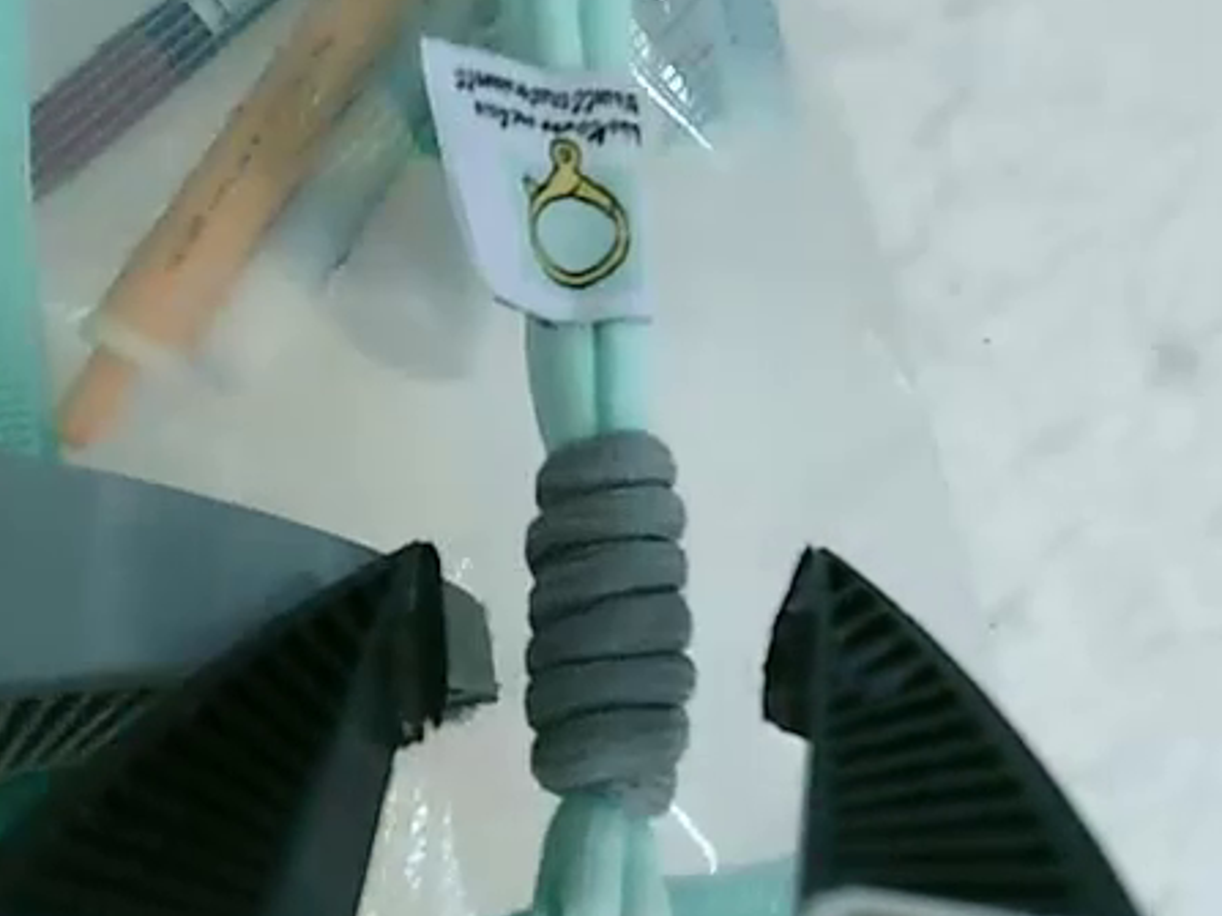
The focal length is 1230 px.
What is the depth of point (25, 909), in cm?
8.0
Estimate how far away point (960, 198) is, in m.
0.246
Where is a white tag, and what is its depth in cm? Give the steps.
Pixel: (539, 146)
Edges: (532, 66), (539, 315)
Size in the image = √((539 − 532)² + (315 − 66)²) = 249 px
Actual size ≈ 2.9 cm
Depth = focal length × actual size / size in the image = 1230 × 2.9 / 249 = 14.3 cm
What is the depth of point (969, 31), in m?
0.238
